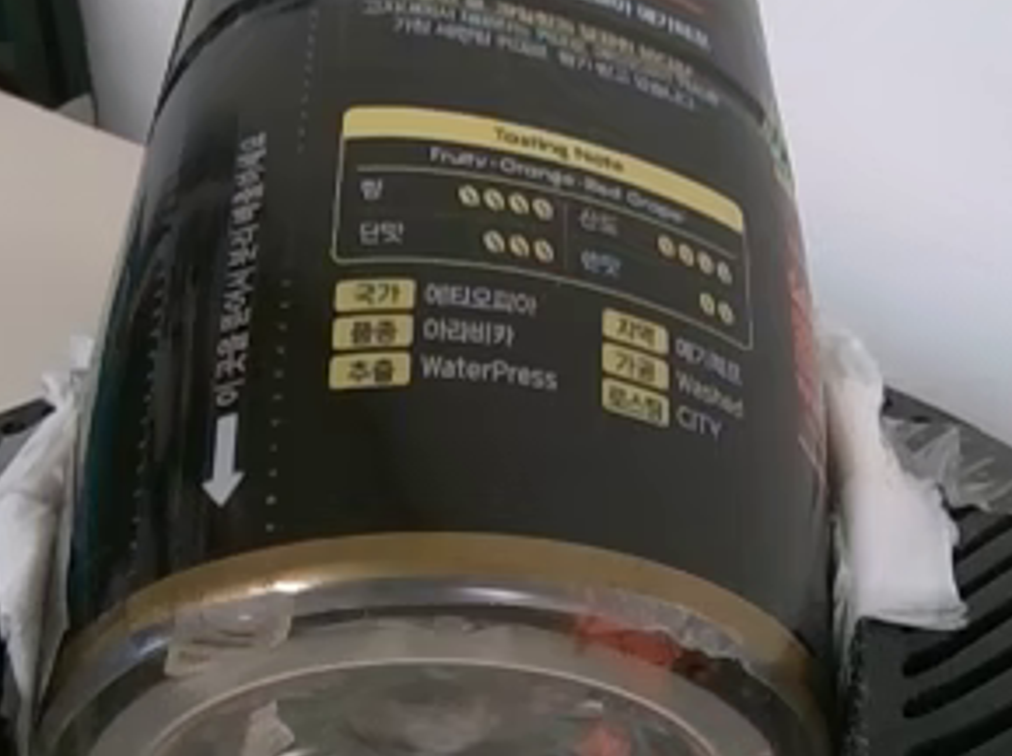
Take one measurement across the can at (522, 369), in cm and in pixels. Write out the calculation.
True size: about 5.4 cm
Edge pixels: (114, 293), (820, 426)
Size in the image = sqrt((820 - 114)^2 + (426 - 293)^2) = 718 px
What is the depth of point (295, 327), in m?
0.091
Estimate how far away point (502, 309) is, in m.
0.092
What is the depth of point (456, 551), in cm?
8.2
